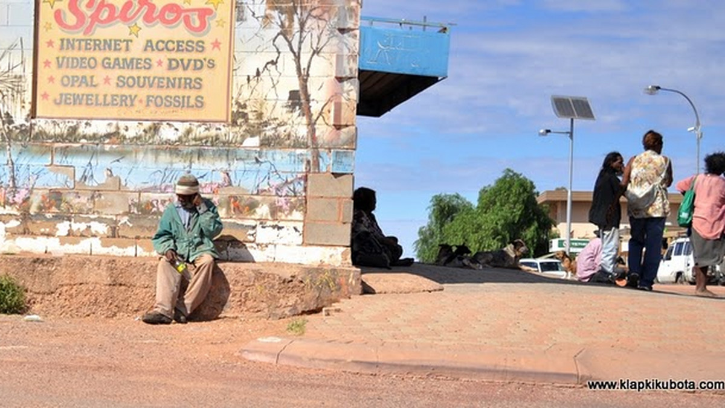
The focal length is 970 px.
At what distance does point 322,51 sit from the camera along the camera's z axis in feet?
31.5

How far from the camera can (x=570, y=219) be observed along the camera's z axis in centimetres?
3384

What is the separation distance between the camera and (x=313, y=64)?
960cm

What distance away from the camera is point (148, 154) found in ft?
32.4

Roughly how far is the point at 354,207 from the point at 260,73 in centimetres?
286

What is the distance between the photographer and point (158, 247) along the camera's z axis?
9.31m

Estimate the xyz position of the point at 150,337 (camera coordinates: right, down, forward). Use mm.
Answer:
(-1855, 1172, 8469)

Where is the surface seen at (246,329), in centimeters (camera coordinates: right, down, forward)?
(-107, 116, 887)

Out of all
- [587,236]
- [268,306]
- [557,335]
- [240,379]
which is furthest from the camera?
[587,236]

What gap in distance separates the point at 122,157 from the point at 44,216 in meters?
1.01

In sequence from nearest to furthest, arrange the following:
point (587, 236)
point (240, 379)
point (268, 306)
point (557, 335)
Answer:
point (240, 379) → point (557, 335) → point (268, 306) → point (587, 236)

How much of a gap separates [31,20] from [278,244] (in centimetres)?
350

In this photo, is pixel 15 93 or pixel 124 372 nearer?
pixel 124 372

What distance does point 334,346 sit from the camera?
7219 mm

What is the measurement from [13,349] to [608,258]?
23.9ft

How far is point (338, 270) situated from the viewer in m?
9.34

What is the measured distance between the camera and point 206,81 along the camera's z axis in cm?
985

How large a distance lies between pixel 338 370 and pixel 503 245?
130 feet

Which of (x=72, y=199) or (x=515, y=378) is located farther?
(x=72, y=199)

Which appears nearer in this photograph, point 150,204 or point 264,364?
point 264,364

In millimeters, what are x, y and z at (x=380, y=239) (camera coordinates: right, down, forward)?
(219, 421, 11516)

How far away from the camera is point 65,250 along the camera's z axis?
9.89 metres

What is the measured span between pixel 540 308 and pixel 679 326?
121cm
